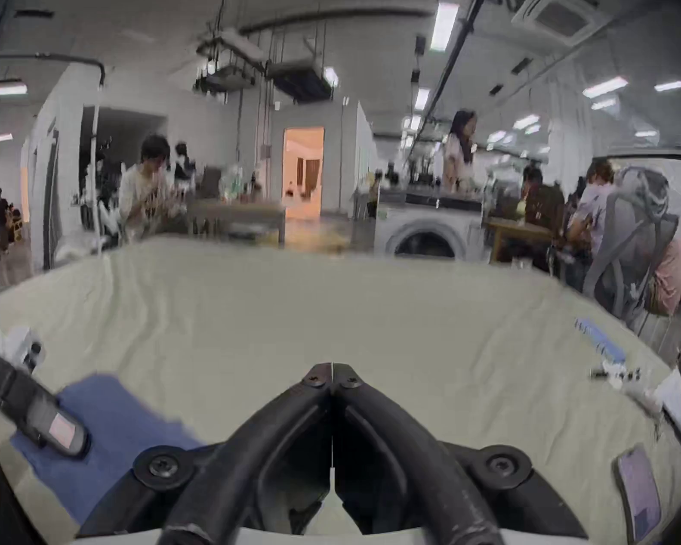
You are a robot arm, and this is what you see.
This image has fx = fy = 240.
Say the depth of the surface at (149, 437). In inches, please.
7.2 in

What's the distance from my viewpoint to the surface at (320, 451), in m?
0.078 m

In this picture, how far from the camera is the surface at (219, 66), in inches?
139.7 in

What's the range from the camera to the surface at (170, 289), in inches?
21.0 in

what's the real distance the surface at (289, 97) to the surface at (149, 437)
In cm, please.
703.3 cm

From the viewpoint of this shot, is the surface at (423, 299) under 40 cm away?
nope

